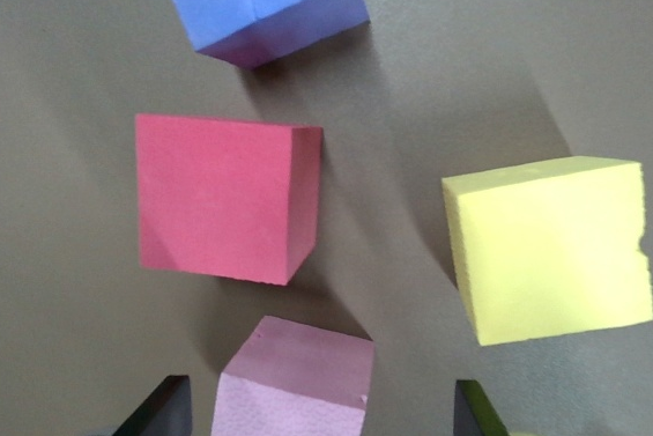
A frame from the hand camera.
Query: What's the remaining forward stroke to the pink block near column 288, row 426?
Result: 0.013 m
